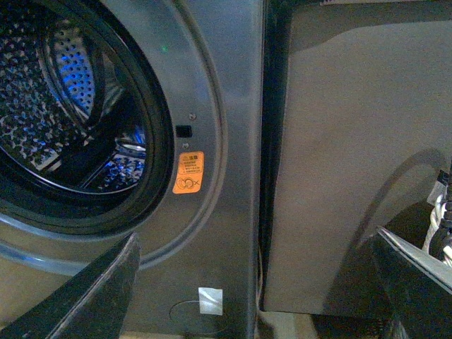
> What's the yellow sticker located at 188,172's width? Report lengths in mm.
The span of the yellow sticker located at 188,172 from edge to edge is 33 millimeters.
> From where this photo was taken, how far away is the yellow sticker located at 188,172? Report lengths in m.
The estimated depth of the yellow sticker located at 188,172 from the camera is 0.352 meters.
